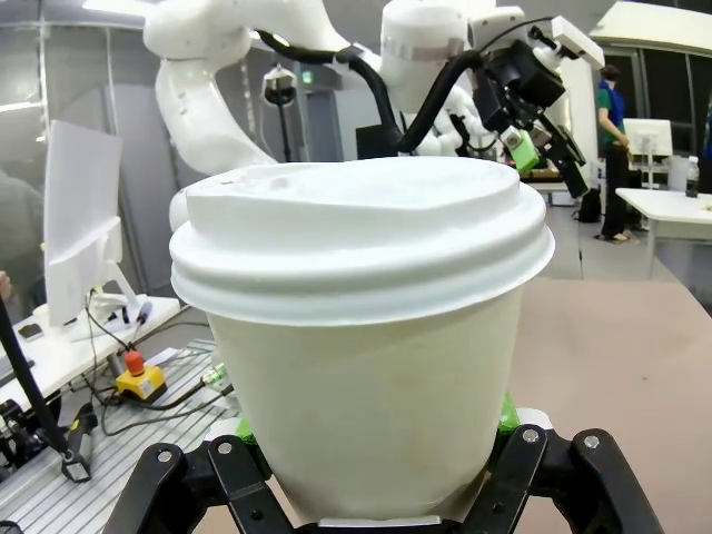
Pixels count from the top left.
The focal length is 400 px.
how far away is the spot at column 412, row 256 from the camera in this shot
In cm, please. approximately 6 centimeters
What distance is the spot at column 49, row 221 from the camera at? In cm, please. approximately 55 centimeters
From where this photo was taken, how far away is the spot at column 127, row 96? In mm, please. approximately 3094 millimeters
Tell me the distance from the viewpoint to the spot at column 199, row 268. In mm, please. approximately 70 millimeters
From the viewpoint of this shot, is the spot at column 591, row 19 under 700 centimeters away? yep
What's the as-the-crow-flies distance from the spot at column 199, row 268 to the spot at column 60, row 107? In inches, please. approximately 141 inches
